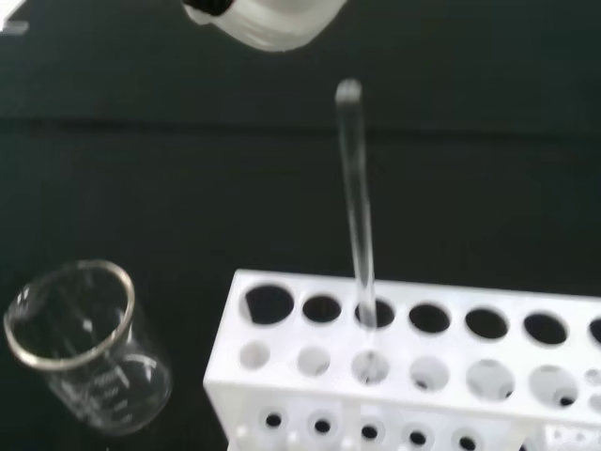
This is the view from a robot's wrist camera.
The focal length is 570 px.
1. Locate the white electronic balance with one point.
I can't see the white electronic balance here.
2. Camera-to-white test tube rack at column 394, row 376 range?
roughly 27.8 cm
